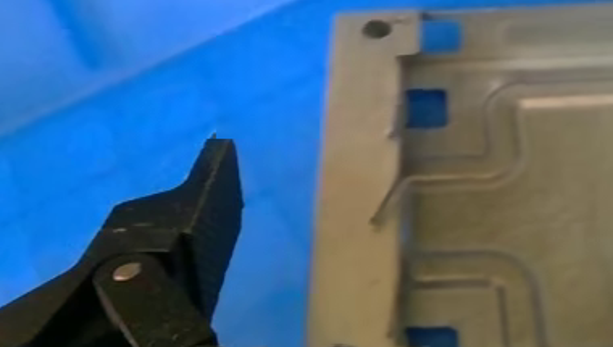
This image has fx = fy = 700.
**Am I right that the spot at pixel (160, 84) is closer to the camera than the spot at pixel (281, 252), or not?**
No.

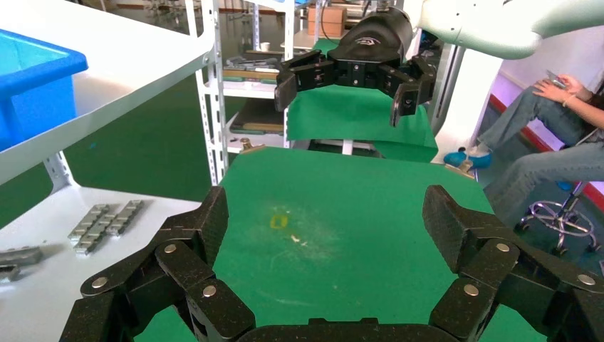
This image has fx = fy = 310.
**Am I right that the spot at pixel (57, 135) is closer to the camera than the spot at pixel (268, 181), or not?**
Yes.

